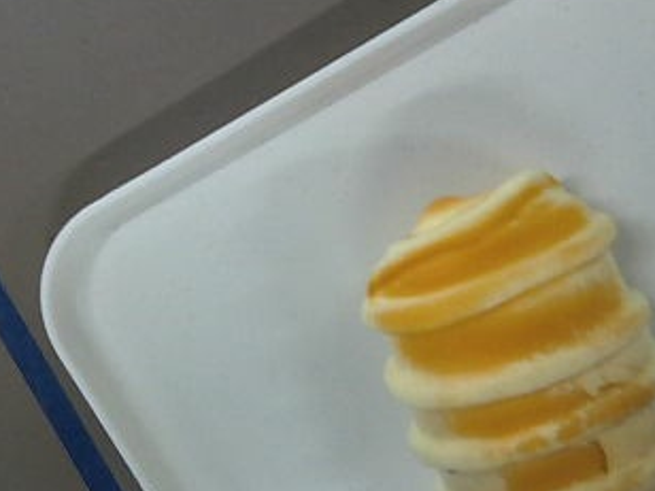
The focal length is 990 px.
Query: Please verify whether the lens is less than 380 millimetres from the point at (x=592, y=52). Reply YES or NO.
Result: YES.
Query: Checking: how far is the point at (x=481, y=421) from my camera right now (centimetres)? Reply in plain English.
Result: Relative to the camera, the point at (x=481, y=421) sits at a depth of 24.3 centimetres.
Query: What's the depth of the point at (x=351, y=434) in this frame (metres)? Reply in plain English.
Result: The depth of the point at (x=351, y=434) is 0.295 metres.
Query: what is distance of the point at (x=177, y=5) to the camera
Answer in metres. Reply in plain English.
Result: The camera is separated from the point at (x=177, y=5) by 0.267 metres.
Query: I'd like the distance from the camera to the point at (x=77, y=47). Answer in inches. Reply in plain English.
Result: In camera coordinates, the point at (x=77, y=47) has a depth of 10.8 inches.
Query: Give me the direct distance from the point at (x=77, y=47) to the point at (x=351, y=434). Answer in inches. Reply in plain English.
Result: The point at (x=77, y=47) and the point at (x=351, y=434) are 5.4 inches apart.
